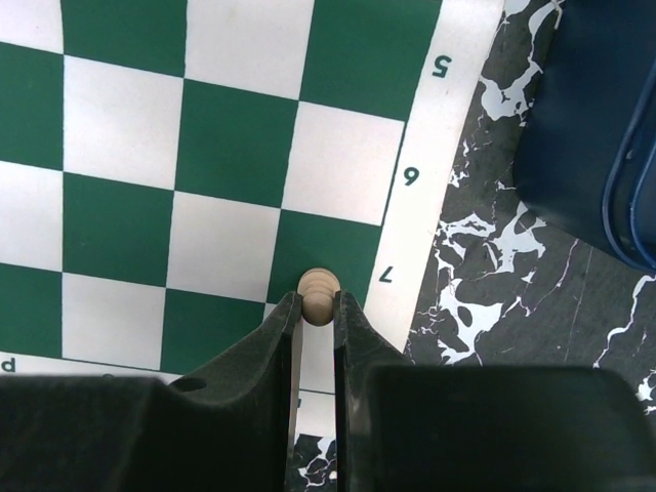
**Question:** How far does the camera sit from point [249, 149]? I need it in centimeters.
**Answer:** approximately 15.0 centimeters

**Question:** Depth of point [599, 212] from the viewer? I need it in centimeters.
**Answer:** approximately 11.0 centimeters

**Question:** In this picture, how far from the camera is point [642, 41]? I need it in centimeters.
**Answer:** approximately 10.4 centimeters

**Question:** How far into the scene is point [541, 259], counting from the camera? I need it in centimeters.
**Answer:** approximately 16.8 centimeters

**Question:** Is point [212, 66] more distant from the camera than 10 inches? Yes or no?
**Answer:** no

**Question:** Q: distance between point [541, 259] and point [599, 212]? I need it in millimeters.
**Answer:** approximately 62 millimeters

